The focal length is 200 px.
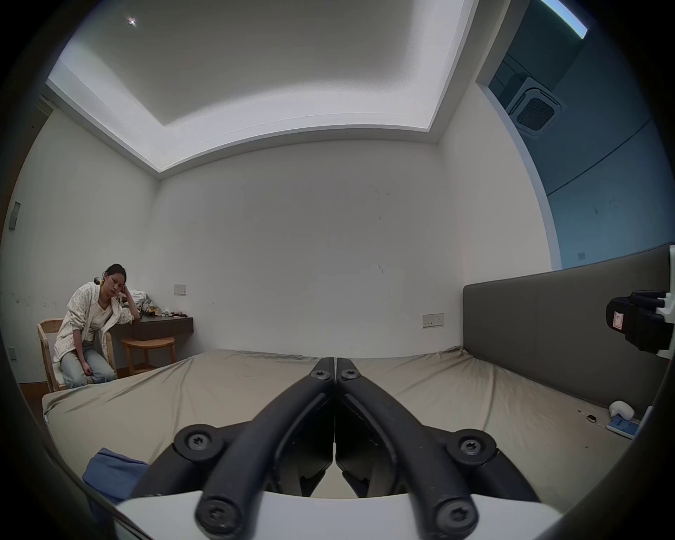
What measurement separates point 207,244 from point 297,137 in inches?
50.13

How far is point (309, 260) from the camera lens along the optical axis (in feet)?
4.861

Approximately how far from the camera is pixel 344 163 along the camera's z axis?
5.196 feet

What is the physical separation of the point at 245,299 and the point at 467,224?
1831 millimetres

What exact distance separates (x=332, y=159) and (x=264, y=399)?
1799 millimetres

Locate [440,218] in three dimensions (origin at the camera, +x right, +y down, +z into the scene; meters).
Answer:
(0.841, -0.429, 1.470)

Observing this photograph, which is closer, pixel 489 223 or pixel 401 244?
pixel 489 223

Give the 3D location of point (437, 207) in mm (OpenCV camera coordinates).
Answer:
(831, -529, 1484)

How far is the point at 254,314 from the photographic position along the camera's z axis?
144.9 centimetres

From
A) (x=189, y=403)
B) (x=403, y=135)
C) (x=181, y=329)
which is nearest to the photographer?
(x=189, y=403)

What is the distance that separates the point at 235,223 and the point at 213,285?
56.8 centimetres

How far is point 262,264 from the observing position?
1498 mm

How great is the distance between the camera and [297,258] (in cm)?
148.9

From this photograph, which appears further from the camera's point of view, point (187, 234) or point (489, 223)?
point (187, 234)

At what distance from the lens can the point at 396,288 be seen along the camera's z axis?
55.87 inches

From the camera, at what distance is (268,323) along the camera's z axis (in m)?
1.433

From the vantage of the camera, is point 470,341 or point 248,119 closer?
point 470,341

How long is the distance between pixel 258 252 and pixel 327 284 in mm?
604

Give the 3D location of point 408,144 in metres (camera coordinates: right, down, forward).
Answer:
(0.672, -1.202, 1.585)

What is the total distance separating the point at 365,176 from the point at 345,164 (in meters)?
0.214

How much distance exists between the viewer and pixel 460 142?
1182mm

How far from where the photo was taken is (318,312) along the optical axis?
1.427 metres

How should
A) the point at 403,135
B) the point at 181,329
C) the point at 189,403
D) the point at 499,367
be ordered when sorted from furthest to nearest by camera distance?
the point at 403,135
the point at 181,329
the point at 499,367
the point at 189,403
